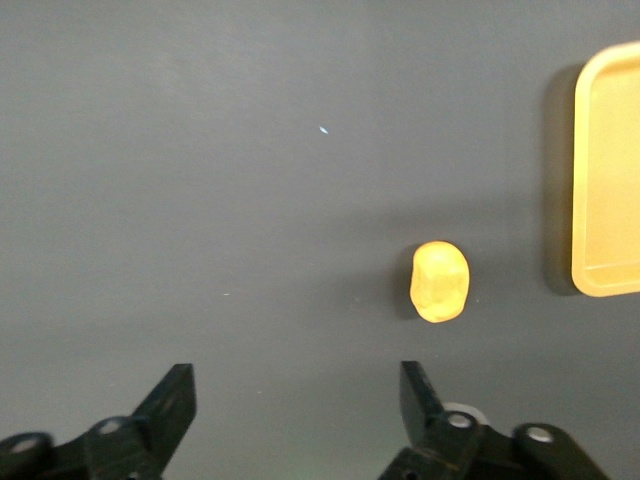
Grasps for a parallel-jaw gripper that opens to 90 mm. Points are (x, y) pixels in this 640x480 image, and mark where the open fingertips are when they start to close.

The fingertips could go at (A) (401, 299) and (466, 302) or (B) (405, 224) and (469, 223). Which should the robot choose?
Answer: A

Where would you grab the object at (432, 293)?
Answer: [[403, 280], [470, 281]]

